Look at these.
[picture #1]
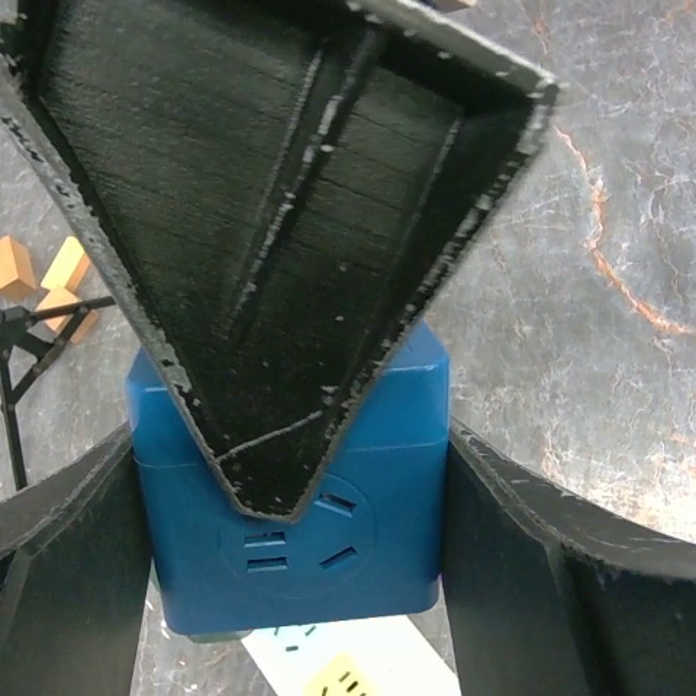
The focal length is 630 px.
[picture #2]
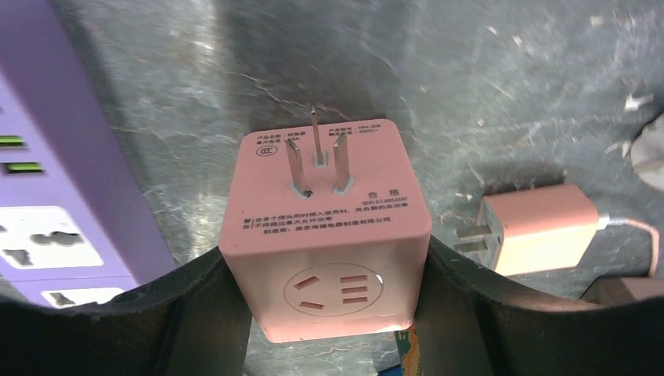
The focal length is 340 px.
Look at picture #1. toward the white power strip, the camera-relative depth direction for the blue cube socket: farther
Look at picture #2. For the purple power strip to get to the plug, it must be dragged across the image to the right.
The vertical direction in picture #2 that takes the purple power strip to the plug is down.
